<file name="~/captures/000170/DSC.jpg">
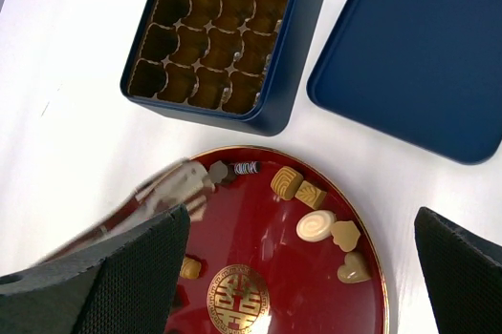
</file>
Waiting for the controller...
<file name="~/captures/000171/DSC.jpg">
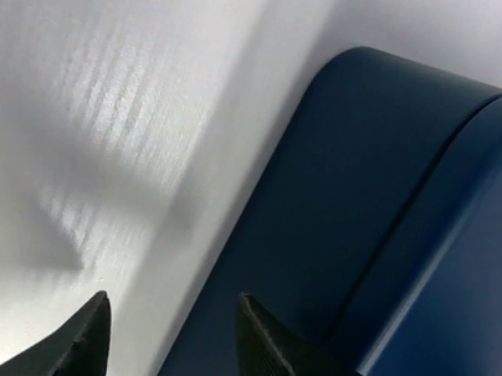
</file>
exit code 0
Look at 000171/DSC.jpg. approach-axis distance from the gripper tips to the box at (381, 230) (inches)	0.2
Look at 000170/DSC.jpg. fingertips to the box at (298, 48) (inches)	10.4
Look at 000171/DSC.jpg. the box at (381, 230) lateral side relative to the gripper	right
